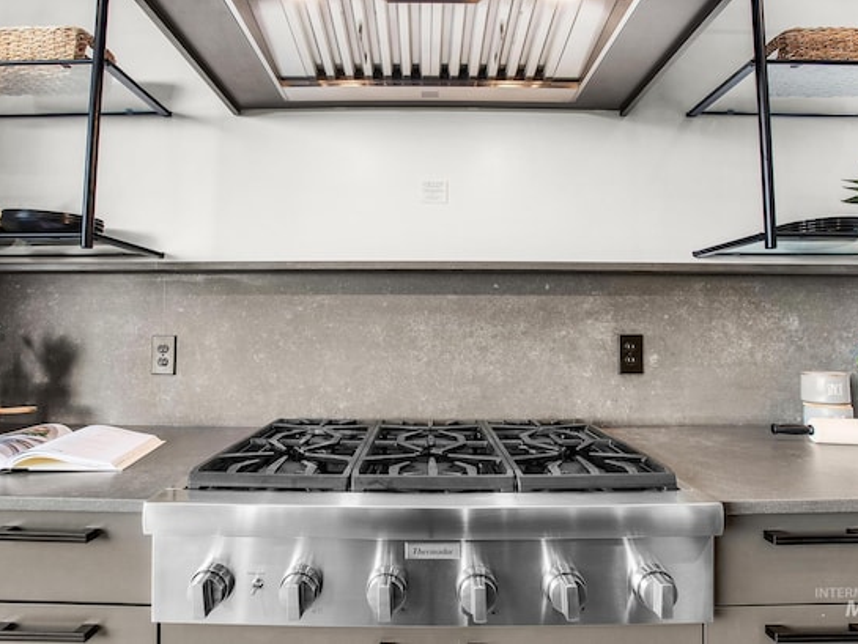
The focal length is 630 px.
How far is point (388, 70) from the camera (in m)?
1.431
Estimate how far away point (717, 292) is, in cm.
160.6
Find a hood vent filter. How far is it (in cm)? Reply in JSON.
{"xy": [429, 40], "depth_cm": 130.7}
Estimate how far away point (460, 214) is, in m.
1.614
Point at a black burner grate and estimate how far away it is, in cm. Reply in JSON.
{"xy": [433, 457], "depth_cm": 120.5}
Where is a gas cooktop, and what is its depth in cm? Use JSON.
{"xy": [430, 528], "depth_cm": 99.3}
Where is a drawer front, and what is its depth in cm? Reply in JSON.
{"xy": [816, 558], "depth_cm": 104.6}
